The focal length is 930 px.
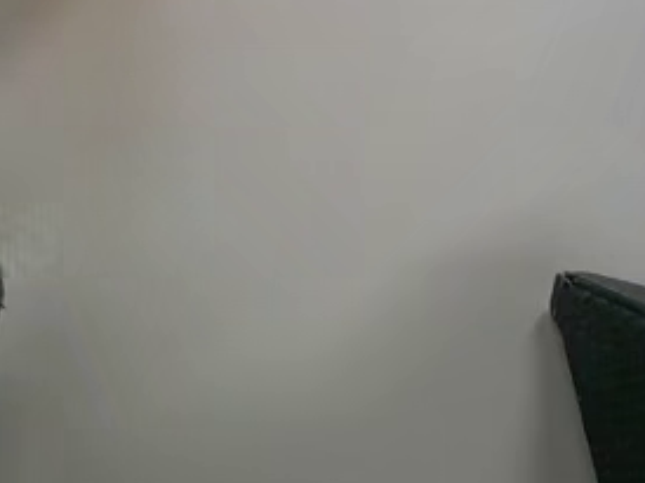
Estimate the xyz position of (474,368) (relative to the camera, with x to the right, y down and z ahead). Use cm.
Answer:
(1.6, 1.4, 10.2)

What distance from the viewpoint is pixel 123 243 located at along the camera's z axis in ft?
0.345

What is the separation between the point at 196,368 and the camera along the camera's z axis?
98 mm

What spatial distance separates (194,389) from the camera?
0.096m

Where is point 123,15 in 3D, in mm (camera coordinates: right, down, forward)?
(-27, -31, 125)

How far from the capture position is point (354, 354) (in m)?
0.102

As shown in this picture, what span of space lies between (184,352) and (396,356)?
23 millimetres

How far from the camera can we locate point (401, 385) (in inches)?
3.95

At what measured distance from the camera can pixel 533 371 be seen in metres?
0.102

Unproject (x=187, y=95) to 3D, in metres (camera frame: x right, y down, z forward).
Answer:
(-0.017, -0.019, 0.117)

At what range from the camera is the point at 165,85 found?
118mm

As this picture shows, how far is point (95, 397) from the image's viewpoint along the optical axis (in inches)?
3.70

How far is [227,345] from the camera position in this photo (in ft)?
0.328
